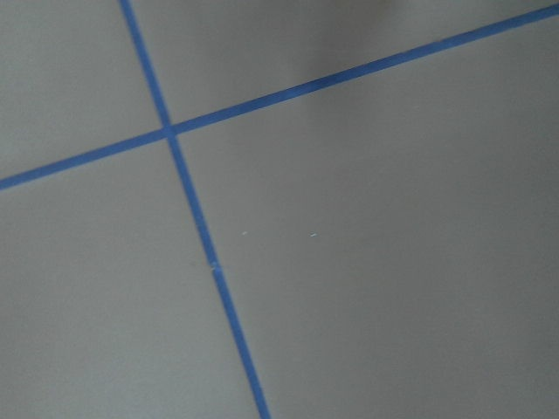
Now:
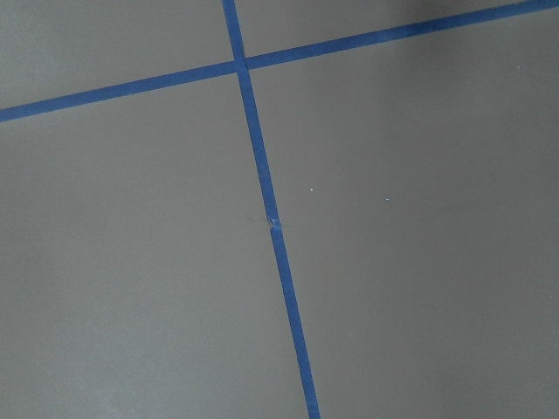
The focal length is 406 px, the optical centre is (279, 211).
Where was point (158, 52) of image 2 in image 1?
[96, 129]
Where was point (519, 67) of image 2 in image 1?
[414, 106]
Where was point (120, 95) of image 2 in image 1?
[67, 169]
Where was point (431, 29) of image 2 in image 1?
[332, 82]
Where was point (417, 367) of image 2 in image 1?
[359, 382]
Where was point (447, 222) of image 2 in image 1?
[369, 248]
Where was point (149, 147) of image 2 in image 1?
[97, 212]
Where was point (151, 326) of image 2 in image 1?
[115, 370]
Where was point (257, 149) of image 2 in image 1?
[192, 203]
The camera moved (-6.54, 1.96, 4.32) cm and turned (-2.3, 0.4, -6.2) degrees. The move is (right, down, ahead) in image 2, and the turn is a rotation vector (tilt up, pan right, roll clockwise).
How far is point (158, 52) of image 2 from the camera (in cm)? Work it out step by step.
Match in image 1: (96, 129)
Lens distortion: small
With the camera's turn undone = (96, 129) rotated by (2.3, -0.4, 6.2) degrees = (102, 92)
Disparity in x = 102 - 158 = -56 px
Pixels from centre = 102 - 279 = -177 px
Depth = (focal length * move right - pixels from centre * move ahead) / disparity = (406 * (-6.54) - (-177) * 4.32) / (-56) = (-2655.24 - (-764.64)) / (-56) = -1890.6 / (-56) = 33.8 cm
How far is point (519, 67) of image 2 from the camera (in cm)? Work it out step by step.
Match in image 1: (414, 106)
Lens distortion: small
With the camera's turn undone = (414, 106) rotated by (2.3, -0.4, 6.2) degrees = (424, 104)
Disparity in x = 424 - 519 = -95 px
Pixels from centre = 424 - 279 = 145 px
Depth = (focal length * move right - pixels from centre * move ahead) / disparity = (406 * (-6.54) - 145 * 4.32) / (-95) = (-2655.24 - 626.4) / (-95) = -3281.64 / (-95) = 34.5 cm
